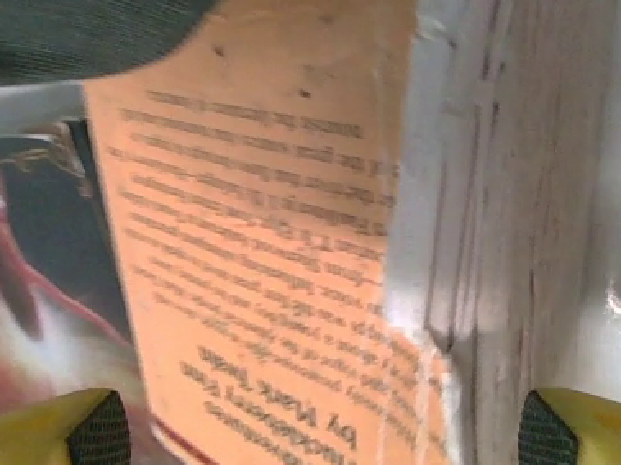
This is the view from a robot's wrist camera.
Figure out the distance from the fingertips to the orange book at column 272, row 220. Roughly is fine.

Around 4 centimeters, I'd say.

